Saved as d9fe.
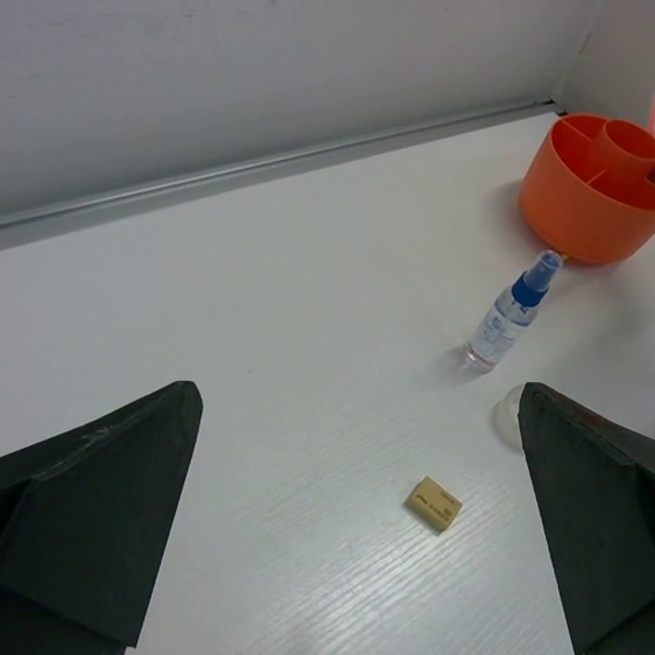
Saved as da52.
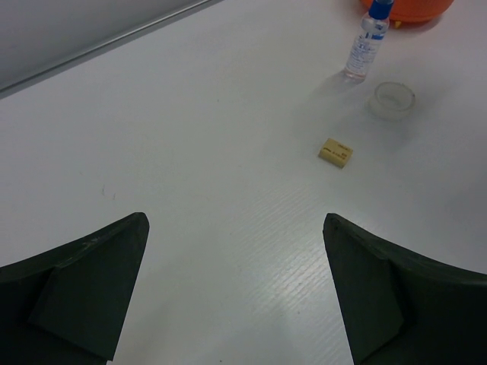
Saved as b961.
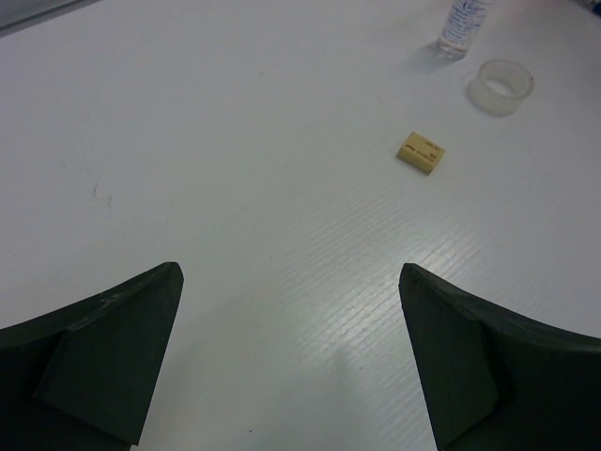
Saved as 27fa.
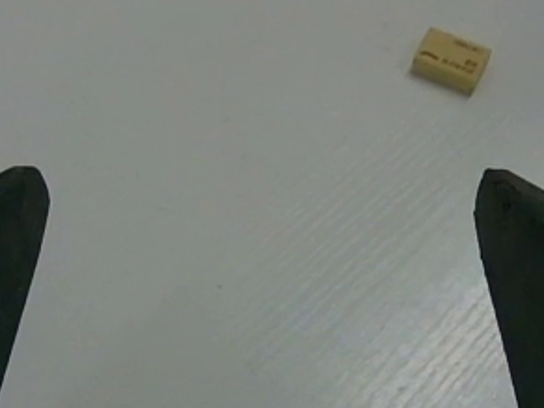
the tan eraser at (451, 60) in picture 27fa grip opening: 32 mm.
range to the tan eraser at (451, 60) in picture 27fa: 345 mm.
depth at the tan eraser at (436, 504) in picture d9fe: 366 mm.
